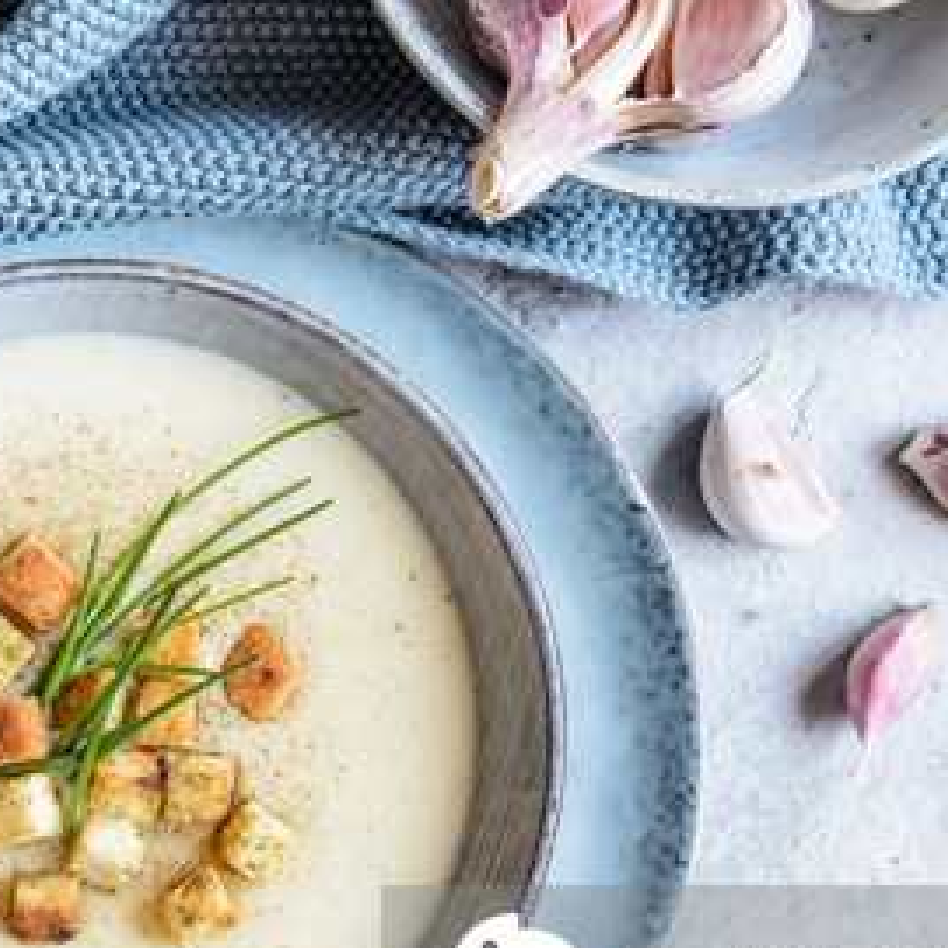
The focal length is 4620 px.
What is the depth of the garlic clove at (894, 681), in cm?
84.0
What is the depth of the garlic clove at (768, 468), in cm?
83.6
